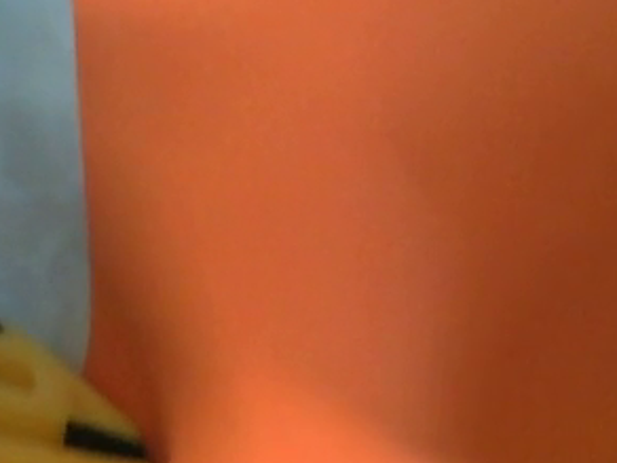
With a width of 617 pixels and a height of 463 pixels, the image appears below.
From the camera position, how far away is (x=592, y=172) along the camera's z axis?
0.102 m

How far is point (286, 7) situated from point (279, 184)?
2.6 cm

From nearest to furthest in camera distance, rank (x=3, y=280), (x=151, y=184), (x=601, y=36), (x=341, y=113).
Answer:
(x=601, y=36) < (x=341, y=113) < (x=151, y=184) < (x=3, y=280)

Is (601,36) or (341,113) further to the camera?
(341,113)

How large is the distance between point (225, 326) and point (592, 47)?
0.071m

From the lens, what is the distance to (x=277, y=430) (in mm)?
134

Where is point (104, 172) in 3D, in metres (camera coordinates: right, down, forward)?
(-0.037, -0.011, 0.151)

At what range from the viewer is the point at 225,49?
0.131 metres

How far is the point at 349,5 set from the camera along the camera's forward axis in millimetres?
118

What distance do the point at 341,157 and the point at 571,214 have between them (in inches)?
1.35

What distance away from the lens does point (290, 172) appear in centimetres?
12.8

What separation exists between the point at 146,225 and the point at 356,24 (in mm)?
52

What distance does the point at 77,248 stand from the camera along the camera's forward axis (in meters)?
0.159

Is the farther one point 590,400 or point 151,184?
point 151,184

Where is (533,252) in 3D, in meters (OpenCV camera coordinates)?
(0.029, 0.003, 0.108)

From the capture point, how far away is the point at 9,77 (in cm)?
16.4

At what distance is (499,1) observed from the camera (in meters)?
0.106

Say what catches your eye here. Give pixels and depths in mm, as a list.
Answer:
- orange sheet (404, 182): 117 mm
